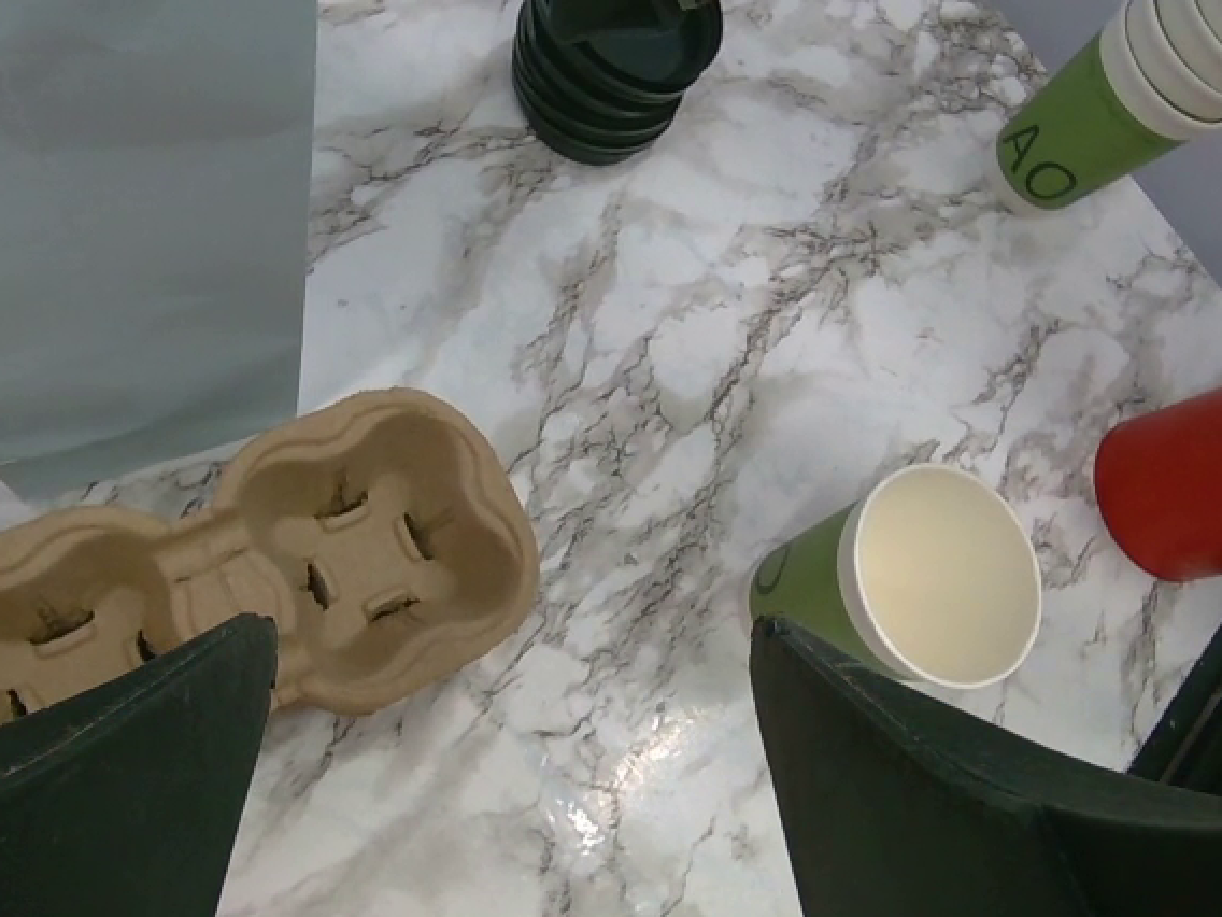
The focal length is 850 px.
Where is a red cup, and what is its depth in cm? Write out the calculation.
Location: (1171, 487)
Edge pixels: (1160, 410), (1160, 577)
Size in pixels = 577 − 410 = 167 px
Actual size ≈ 10.0 cm
Distance from the camera = focal length × actual size / size in pixels = 850 × 10.0 / 167 = 50.9 cm
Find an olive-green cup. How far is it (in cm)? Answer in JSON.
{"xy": [921, 582], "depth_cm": 32.7}
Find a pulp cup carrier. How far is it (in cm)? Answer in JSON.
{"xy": [216, 562], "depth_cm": 28.3}
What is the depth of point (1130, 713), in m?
0.48
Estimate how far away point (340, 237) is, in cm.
39.8
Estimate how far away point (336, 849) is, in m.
0.34
